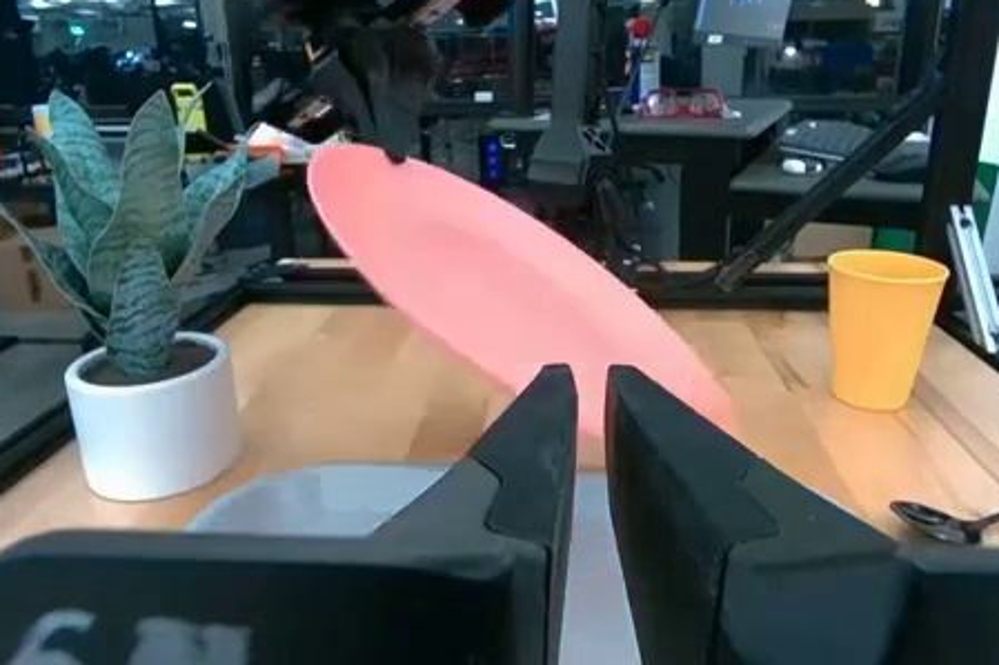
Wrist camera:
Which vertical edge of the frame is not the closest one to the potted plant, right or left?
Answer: right
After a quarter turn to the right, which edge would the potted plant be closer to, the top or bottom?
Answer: top
